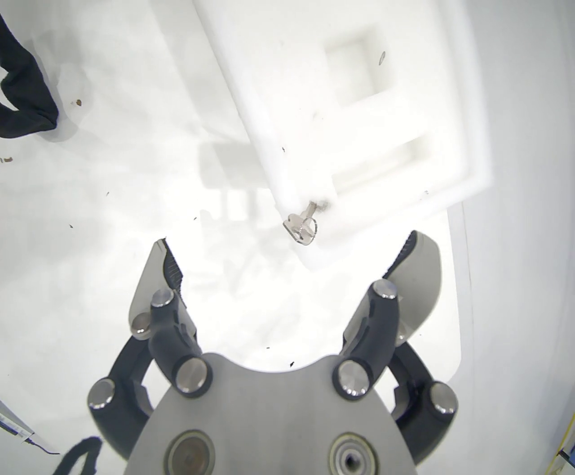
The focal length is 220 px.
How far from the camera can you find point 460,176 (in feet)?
0.640

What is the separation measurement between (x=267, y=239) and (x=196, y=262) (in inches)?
2.94

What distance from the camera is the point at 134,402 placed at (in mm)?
67

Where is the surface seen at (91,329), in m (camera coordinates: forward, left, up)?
(0.216, 0.195, -0.105)

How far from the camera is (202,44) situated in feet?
0.558

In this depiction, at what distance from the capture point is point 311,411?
0.165 ft

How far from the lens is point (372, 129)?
180 mm

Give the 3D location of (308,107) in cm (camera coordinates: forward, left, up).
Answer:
(16.6, -2.4, 9.6)

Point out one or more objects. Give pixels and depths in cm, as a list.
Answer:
- foam tray (360, 148): 18.2 cm

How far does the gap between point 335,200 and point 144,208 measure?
173 mm

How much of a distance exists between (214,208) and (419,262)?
172mm

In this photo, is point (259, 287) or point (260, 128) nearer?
point (260, 128)

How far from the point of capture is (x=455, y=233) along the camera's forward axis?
38.21 inches

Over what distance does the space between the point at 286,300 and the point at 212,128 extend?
19.0cm

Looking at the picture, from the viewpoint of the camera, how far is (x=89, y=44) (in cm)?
15.7

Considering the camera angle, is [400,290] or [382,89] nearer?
[400,290]

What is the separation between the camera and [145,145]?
18.3cm
